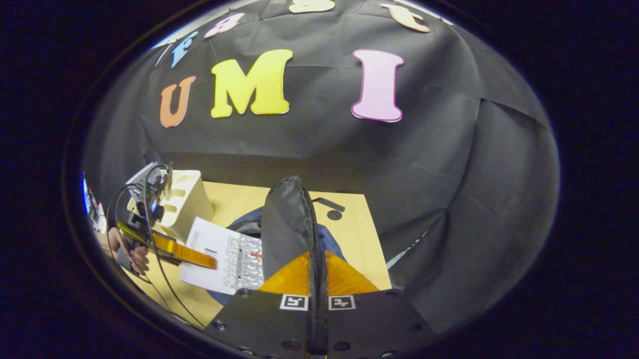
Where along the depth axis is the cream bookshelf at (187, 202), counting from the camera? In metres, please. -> Around 0.379m
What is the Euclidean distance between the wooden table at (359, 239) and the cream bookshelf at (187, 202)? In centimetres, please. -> Around 56.6cm
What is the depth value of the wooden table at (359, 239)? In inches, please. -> Around 20.3in
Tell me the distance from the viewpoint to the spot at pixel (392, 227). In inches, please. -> Around 30.1in
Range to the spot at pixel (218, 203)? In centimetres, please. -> Around 63.4cm
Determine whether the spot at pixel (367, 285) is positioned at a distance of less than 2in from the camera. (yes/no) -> No
